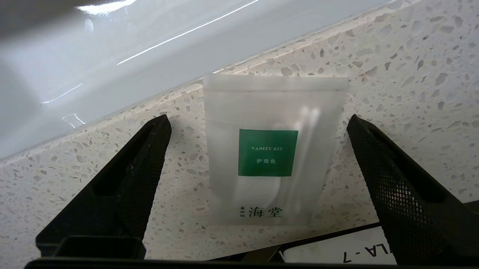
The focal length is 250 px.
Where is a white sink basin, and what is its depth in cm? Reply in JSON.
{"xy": [93, 48], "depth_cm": 24.0}
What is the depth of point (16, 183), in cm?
15.7
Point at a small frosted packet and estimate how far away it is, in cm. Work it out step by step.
Pixel: (271, 150)
Edge pixels: (207, 149), (331, 152)
Span in the image = √((331 − 207)² + (152 − 149)²) = 124 px
Actual span ≈ 6.7 cm
Depth = focal length × actual span / span in the image = 250 × 6.7 / 124 = 13.5 cm
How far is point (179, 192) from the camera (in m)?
0.154
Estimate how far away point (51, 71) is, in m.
0.251
